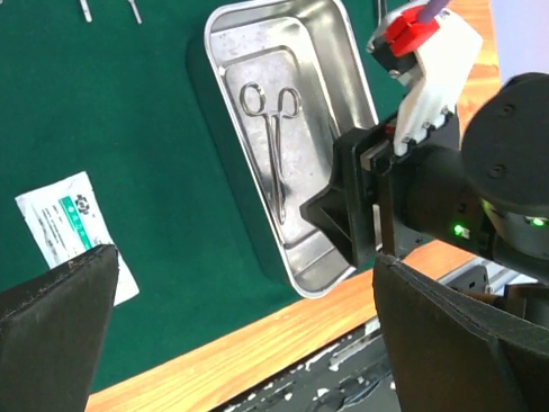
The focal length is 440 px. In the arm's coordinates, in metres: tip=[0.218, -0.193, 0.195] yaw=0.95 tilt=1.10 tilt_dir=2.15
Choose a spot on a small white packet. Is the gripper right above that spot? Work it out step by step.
Small white packet: pixel (62, 214)
Spot straight below the gripper: (89, 254)
Gap right in the image ≈ -0.021 m
Gap up in the image ≈ 0.026 m
Image right, in the arm's axes = (cos(yaw), sin(yaw)) = (cos(0.95), sin(0.95)) = (0.582, 0.813)
Image up, in the arm's axes = (-sin(yaw), cos(yaw)) = (-0.813, 0.582)
Move = gap right * image right + gap up * image up = -0.021 * (0.582, 0.813) + 0.026 * (-0.813, 0.582) = (-0.033, -0.002) m
Target = tip + move = (0.218, -0.193) + (-0.033, -0.002) = (0.185, -0.195) m
Distance to move = sqrt((-0.033)^2 + (-0.002)^2) = 0.033 m
Lined up (within 0.02 m)? 0.033 >= 0.02, so no
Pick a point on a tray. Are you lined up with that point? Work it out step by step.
Tray: pixel (289, 39)
Spot straight below the gripper: (89, 254)
Gap right in the image ≈ 0.168 m
Gap up in the image ≈ 0.202 m
Image right, in the arm's axes = (cos(yaw), sin(yaw)) = (cos(0.95), sin(0.95)) = (0.582, 0.813)
Image up, in the arm's axes = (-sin(yaw), cos(yaw)) = (-0.813, 0.582)
Move = gap right * image right + gap up * image up = 0.168 * (0.582, 0.813) + 0.202 * (-0.813, 0.582) = (-0.066, 0.254) m
Target = tip + move = (0.218, -0.193) + (-0.066, 0.254) = (0.152, 0.061) m
Distance to move = sqrt((-0.066)^2 + 0.254^2) = 0.262 m
Lined up (within 0.02 m)? 0.262 >= 0.02, so no
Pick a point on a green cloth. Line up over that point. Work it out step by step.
Green cloth: pixel (15, 96)
Spot straight below the gripper: (89, 254)
Gap right in the image ≈ -0.054 m
Gap up in the image ≈ 0.098 m
Image right, in the arm's axes = (cos(yaw), sin(yaw)) = (cos(0.95), sin(0.95)) = (0.582, 0.813)
Image up, in the arm's axes = (-sin(yaw), cos(yaw)) = (-0.813, 0.582)
Move = gap right * image right + gap up * image up = -0.054 * (0.582, 0.813) + 0.098 * (-0.813, 0.582) = (-0.111, 0.013) m
Target = tip + move = (0.218, -0.193) + (-0.111, 0.013) = (0.107, -0.180) m
Distance to move = sqrt((-0.111)^2 + 0.013^2) = 0.112 m
Lined up already (within 0.02 m)? 0.112 >= 0.02, so no
